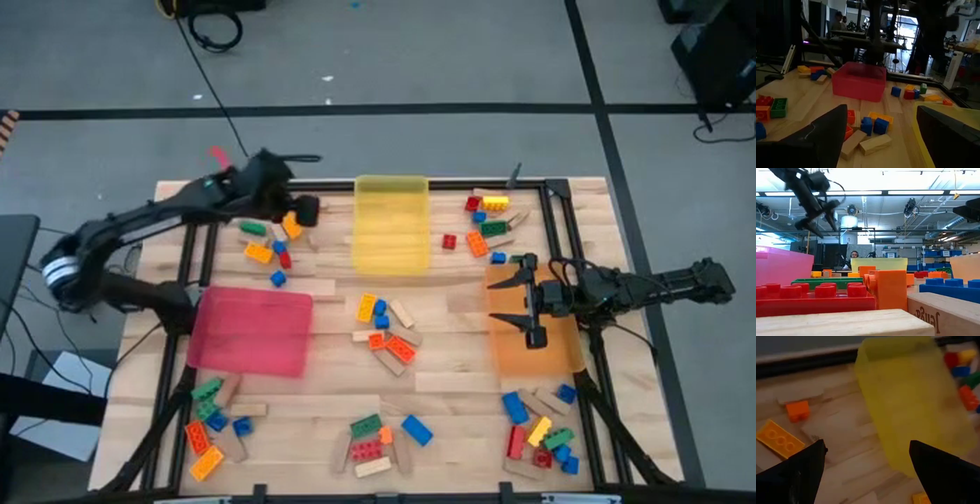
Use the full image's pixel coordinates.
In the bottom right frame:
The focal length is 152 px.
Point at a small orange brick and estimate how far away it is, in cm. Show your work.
Pixel: (797, 410)
Edges: (787, 413), (809, 409)
Size in pixels = sqrt((809 - 787)^2 + (413 - 409)^2) = 22 px
Actual size: about 3.3 cm
Depth = focal length * actual size / size in pixels = 152 * 3.3 / 22 = 22.8 cm
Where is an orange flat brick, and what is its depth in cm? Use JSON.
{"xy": [779, 438], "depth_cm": 22.3}
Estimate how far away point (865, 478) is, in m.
0.278
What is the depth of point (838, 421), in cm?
28.2
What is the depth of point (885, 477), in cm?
29.2
